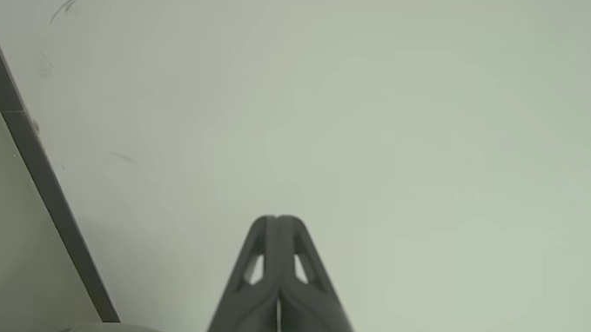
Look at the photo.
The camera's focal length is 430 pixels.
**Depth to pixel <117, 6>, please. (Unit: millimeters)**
435

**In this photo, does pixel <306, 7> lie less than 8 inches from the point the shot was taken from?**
no

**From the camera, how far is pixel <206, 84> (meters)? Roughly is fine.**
0.46

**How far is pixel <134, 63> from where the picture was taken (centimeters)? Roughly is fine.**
46

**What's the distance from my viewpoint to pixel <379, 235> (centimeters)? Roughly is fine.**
51

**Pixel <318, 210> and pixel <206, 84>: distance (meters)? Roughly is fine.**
0.19

